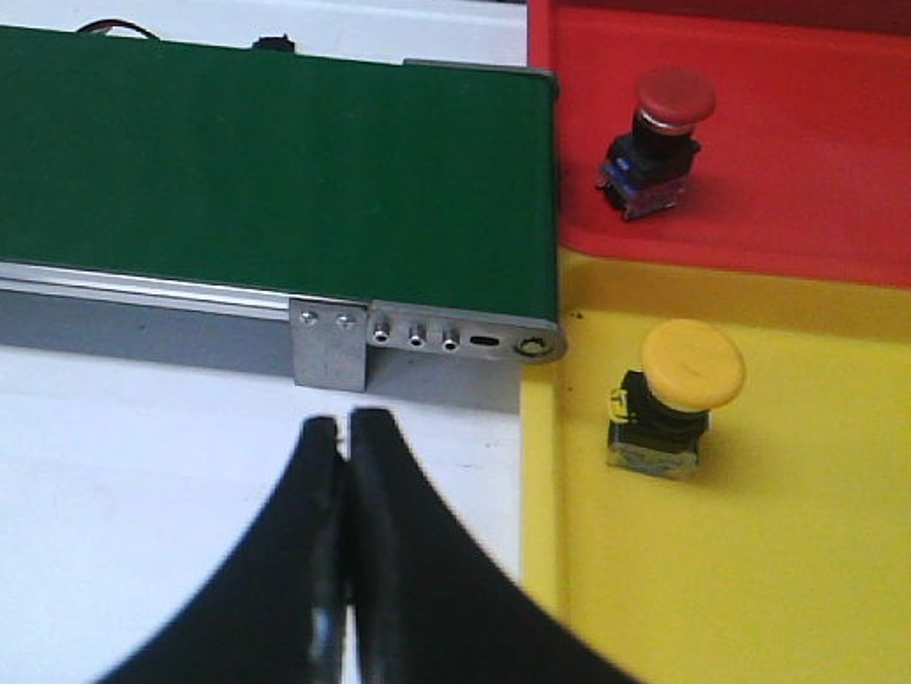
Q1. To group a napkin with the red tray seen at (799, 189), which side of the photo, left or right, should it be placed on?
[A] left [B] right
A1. [B] right

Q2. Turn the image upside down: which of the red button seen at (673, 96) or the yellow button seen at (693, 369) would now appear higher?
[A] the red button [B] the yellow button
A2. [B] the yellow button

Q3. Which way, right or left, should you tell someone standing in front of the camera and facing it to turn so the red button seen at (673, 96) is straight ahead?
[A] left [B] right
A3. [A] left

